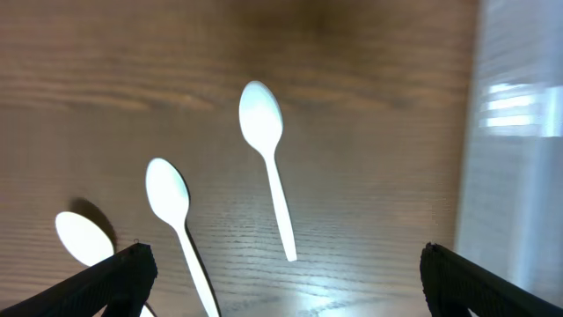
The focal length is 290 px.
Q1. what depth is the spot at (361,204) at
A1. 26.8 centimetres

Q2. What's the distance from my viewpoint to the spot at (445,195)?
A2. 26.5 centimetres

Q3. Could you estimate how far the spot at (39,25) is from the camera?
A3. 26.1 centimetres

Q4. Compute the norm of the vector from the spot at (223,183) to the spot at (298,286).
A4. 12.3 centimetres

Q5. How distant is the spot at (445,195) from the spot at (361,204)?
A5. 7.9 centimetres

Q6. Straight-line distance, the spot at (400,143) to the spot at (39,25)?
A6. 35.1 centimetres

